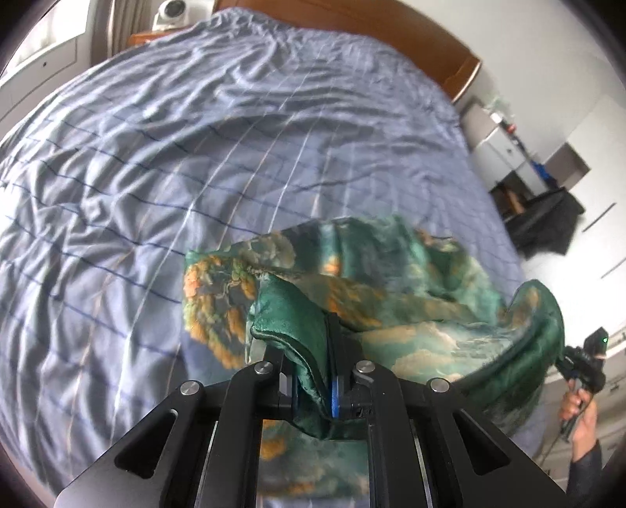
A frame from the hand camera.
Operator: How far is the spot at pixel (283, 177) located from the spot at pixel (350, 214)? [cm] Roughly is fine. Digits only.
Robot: 11
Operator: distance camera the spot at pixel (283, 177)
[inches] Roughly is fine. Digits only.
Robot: 13
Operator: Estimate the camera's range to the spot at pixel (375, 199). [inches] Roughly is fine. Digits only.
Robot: 15
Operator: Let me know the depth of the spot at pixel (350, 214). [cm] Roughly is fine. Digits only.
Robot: 34
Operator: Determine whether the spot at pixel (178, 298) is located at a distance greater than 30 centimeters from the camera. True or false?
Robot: false
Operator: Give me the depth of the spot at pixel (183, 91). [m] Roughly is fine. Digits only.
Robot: 0.35
